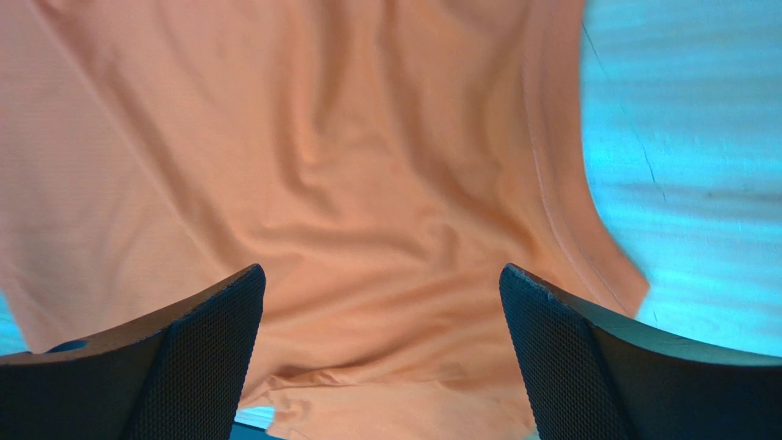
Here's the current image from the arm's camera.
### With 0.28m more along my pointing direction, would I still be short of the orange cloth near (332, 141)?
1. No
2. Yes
1

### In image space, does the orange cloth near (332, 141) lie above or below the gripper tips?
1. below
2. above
2

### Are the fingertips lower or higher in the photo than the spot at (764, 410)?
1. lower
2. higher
2

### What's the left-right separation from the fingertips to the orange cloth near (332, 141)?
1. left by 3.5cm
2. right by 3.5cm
1

